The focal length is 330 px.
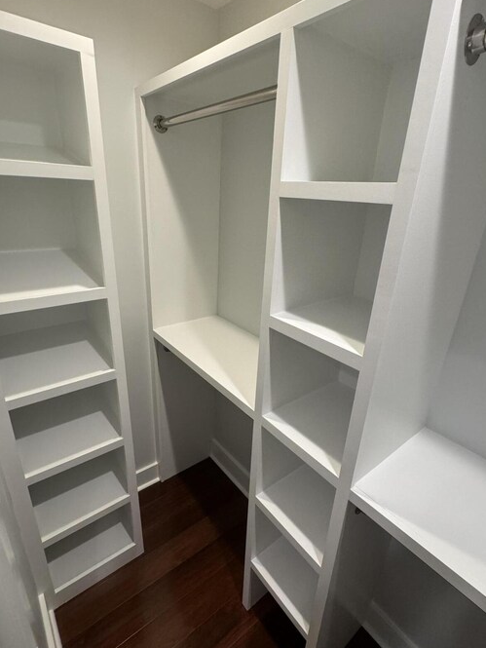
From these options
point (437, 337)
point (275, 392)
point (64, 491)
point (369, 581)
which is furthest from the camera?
point (64, 491)

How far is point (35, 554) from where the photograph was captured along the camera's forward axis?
1244 mm

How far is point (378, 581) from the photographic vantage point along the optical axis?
4.20 feet

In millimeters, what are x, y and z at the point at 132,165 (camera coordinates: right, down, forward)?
(-458, -664, 1393)

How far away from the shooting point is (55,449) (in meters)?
1.29

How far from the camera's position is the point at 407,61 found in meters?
0.84

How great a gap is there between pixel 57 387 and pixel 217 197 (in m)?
1.09

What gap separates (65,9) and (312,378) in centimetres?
148

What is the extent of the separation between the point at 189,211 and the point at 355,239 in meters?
0.83

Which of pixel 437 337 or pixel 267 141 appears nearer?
pixel 437 337

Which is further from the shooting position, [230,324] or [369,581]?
[230,324]

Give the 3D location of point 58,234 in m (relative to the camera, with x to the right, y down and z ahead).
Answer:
(-0.72, -0.35, 1.32)

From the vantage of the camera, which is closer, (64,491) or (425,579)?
(425,579)

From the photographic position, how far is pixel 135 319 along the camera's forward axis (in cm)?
163

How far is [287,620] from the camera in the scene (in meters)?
1.39

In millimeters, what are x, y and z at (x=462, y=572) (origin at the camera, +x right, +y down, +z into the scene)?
(420, 475, 630)

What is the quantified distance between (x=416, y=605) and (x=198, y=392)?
133cm

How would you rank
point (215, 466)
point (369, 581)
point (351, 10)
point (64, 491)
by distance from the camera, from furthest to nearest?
point (215, 466) → point (64, 491) → point (369, 581) → point (351, 10)

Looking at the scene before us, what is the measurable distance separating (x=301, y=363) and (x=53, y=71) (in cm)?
128

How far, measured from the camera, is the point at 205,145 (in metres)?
1.50

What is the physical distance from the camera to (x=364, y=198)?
65 centimetres

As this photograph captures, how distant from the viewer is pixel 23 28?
0.86 meters

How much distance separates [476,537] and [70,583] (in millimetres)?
1545
